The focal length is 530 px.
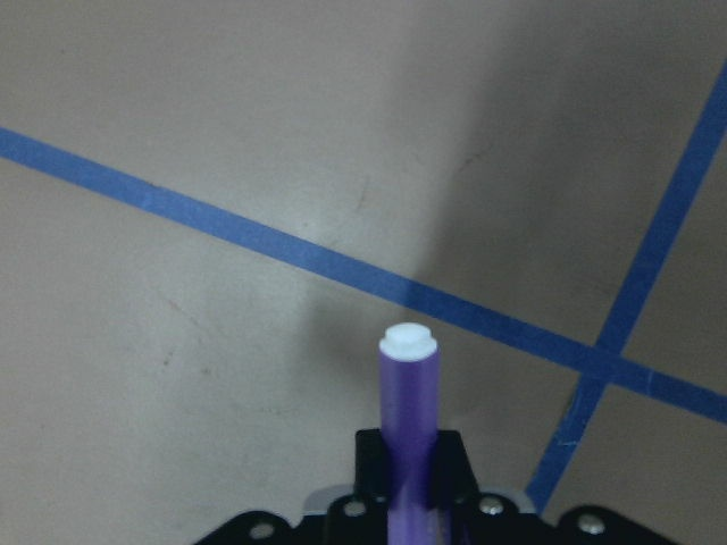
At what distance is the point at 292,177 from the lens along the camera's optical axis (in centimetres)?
18.2

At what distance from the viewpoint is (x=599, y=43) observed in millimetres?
169

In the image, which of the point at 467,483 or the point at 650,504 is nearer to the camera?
the point at 467,483

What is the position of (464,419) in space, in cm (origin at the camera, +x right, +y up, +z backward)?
(3.6, -5.4, -19.5)

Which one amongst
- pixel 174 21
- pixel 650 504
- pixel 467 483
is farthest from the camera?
pixel 650 504

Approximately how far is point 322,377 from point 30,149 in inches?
5.16

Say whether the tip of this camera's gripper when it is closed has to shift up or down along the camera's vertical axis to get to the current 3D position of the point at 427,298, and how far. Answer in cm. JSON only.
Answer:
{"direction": "up", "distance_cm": 4.9}

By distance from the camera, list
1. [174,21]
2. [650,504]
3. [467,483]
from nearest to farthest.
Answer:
[467,483], [174,21], [650,504]

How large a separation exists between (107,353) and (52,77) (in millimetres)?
99

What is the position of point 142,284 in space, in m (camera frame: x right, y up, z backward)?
(-0.081, -0.004, -0.191)

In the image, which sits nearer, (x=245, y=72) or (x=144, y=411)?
(x=245, y=72)

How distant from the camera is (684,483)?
0.195 metres

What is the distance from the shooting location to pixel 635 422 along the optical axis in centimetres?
19.2

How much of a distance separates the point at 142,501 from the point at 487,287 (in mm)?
157

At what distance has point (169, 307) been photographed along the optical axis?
0.192 metres

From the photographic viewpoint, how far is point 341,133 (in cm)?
17.8

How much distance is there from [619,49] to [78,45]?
7.04 inches

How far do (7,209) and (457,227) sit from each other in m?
0.161

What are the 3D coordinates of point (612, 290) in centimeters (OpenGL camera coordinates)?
(8.6, -0.5, -18.3)

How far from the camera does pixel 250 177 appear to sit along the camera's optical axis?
0.182 m

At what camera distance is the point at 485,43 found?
0.171 meters

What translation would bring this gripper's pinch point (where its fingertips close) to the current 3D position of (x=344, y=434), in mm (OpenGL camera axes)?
(-21, -3, -37)

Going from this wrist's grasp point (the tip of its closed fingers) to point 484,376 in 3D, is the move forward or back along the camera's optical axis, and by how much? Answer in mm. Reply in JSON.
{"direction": "forward", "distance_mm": 31}

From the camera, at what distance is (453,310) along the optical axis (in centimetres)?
18.8

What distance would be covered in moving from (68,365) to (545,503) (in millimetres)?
188

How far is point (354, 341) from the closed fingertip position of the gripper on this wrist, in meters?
0.048
